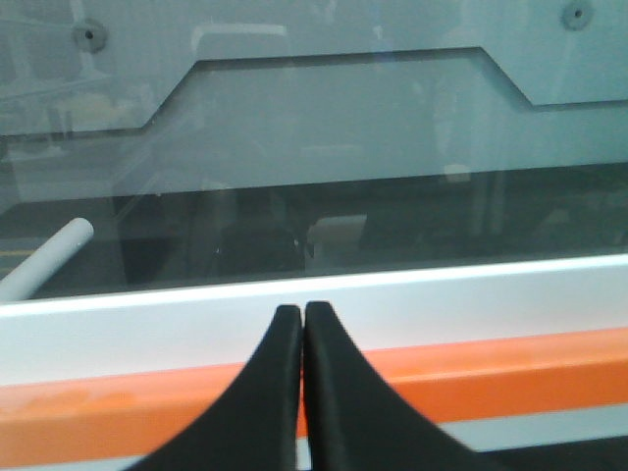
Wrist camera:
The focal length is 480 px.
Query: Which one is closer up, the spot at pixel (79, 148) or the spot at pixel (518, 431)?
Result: spot at pixel (518, 431)
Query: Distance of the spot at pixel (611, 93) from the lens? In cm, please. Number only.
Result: 94.4
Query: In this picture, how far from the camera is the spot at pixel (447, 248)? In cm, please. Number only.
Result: 63.4
